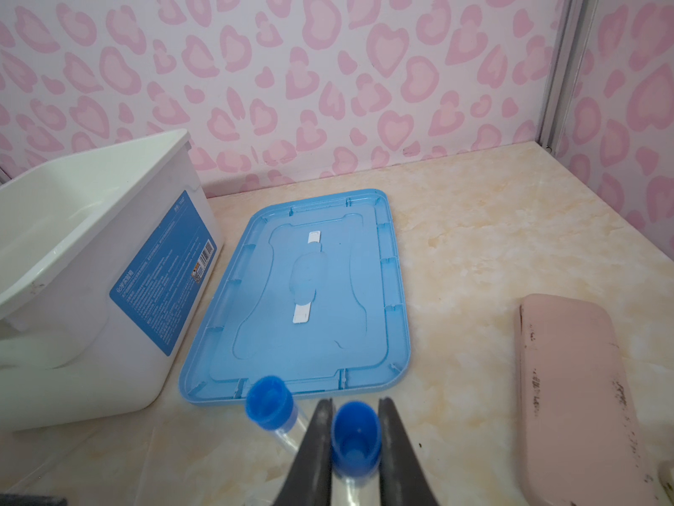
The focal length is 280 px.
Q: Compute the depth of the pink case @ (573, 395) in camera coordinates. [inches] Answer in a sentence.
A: The depth of the pink case @ (573, 395) is 7.7 inches.
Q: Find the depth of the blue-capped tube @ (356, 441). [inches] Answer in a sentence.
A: The blue-capped tube @ (356, 441) sits 3.3 inches from the camera.
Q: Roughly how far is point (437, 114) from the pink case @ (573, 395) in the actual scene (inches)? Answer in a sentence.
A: Point (437, 114) and the pink case @ (573, 395) sit about 19.7 inches from each other.
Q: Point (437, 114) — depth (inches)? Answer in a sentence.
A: Seen from the camera, point (437, 114) lies at a depth of 21.7 inches.
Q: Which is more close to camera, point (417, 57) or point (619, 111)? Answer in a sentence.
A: Looking at point (417, 57) and point (619, 111), what sits nearer the lens is point (619, 111).
